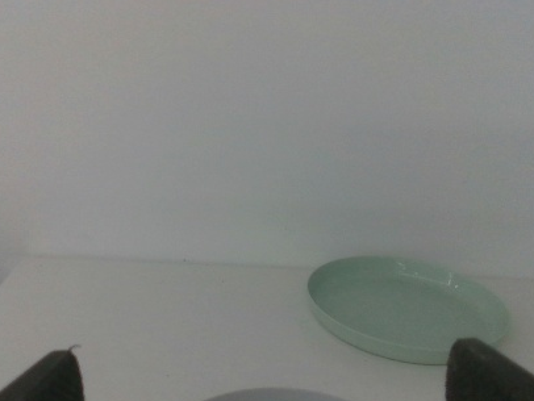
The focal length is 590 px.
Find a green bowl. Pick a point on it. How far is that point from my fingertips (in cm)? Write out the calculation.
Where the fingertips would meet: pixel (271, 381), depth ≈ 11.9 cm
Green bowl: pixel (396, 305), depth ≈ 58.3 cm
Ahead = object depth - fingertip depth = 58.3 - 11.9 = 46.4 cm
Right of the fingertips ≈ 13.7 cm
Down from the fingertips ≈ 3.7 cm
Straight-line distance = sqrt(ahead^2 + right^2 + down^2) = sqrt(46.4^2 + 13.7^2 + 3.7^2) = 48.5 cm
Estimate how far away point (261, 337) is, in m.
0.52
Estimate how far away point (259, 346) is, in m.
0.51
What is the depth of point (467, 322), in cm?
56.0
